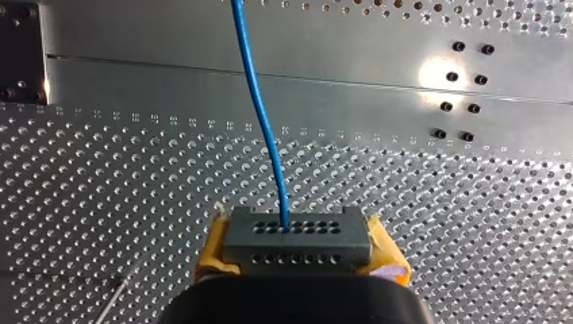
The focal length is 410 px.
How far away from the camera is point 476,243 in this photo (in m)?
0.48

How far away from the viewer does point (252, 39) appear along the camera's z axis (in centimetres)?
41.0

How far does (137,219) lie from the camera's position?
1.538 feet

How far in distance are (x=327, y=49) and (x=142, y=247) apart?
30.8cm

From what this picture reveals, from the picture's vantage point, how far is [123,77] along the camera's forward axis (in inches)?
16.56

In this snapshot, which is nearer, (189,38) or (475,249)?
(189,38)

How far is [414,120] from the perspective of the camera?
43.6 cm

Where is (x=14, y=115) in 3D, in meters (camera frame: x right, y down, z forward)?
(-0.290, -0.061, 0.432)

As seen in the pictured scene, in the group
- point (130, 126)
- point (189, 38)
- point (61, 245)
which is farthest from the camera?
point (61, 245)

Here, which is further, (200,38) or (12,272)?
(12,272)

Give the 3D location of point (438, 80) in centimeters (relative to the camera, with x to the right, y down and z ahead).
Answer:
(15.6, -9.7, 42.3)

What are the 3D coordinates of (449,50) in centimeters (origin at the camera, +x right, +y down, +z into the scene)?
(16.3, -12.5, 41.4)

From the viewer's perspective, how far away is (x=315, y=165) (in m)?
0.45

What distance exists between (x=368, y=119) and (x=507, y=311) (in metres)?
0.31

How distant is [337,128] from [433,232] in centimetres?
17.1

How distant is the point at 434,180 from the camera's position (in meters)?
0.46

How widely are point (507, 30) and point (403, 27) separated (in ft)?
0.34

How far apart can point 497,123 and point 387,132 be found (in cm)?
11.8

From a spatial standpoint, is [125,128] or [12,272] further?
[12,272]

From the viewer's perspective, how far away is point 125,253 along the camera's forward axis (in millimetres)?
482

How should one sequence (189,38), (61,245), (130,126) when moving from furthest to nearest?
(61,245), (130,126), (189,38)

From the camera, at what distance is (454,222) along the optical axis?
0.47 m

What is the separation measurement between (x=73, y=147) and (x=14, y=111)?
0.227ft
